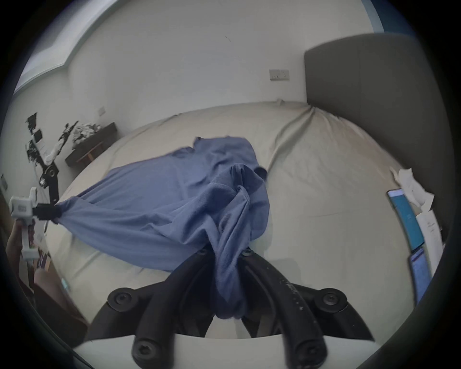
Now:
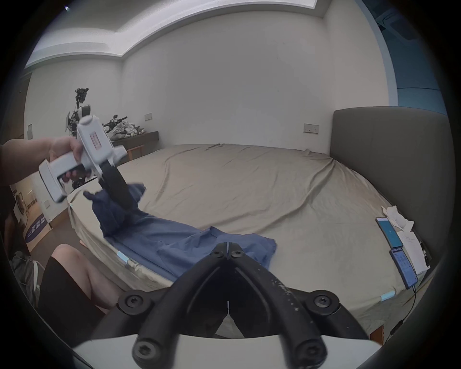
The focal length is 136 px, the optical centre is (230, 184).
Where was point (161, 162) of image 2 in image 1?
[111, 156]
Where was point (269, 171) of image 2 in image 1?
[218, 133]
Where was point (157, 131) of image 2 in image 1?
[113, 123]
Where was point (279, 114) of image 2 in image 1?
[236, 65]
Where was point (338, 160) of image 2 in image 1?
[319, 107]
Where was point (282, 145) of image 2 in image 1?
[247, 99]
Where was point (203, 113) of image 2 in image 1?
[152, 87]
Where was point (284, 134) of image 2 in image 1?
[247, 86]
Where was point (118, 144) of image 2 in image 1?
[76, 152]
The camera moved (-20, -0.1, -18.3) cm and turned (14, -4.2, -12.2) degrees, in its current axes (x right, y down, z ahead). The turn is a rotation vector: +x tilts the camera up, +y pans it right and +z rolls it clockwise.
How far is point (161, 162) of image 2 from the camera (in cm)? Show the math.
In image 1: (111, 156)
Lens distortion: too large to triangulate
Depth ≈ 100.9 cm
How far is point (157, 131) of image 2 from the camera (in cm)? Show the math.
In image 1: (113, 123)
Lens distortion: too large to triangulate
Depth ≈ 172.7 cm
